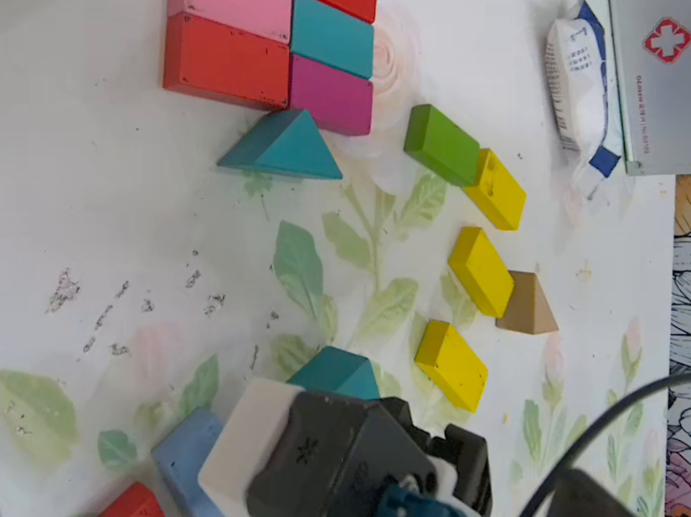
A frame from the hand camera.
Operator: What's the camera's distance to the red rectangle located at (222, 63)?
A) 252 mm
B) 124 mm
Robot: A
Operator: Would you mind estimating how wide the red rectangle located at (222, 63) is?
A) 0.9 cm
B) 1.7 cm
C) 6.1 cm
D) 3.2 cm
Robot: D
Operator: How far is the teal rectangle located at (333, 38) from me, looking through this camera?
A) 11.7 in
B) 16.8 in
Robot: A
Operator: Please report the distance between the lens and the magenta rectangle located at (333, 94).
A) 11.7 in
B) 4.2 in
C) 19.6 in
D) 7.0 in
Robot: A
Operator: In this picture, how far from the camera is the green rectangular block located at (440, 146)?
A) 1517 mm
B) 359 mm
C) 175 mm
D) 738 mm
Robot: B
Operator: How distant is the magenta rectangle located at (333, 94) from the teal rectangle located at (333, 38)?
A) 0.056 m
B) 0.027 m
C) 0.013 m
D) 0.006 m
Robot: B
